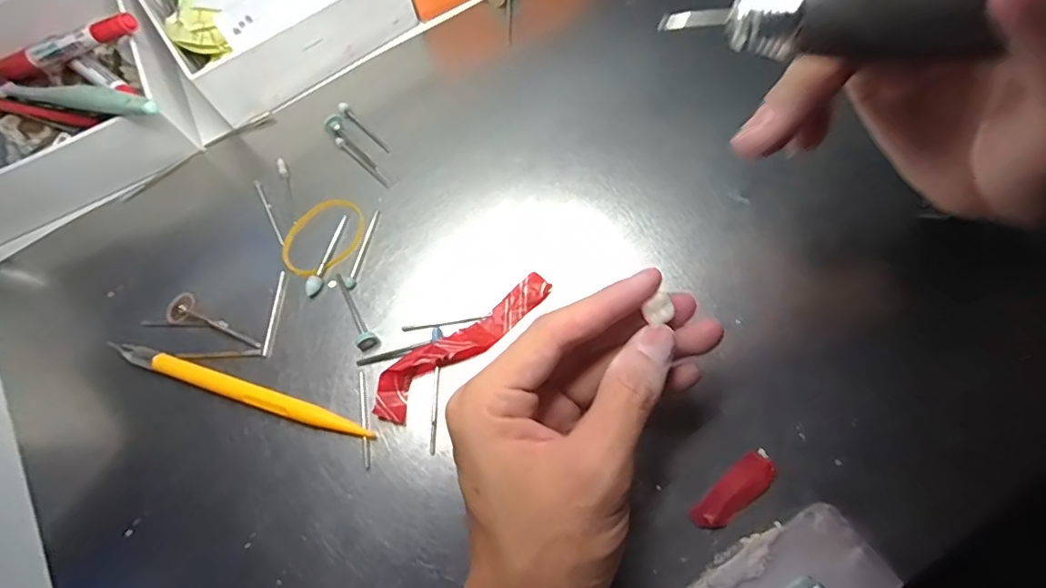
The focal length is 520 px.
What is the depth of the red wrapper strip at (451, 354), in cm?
24.2
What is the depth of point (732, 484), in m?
0.214
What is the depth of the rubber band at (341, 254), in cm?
27.6
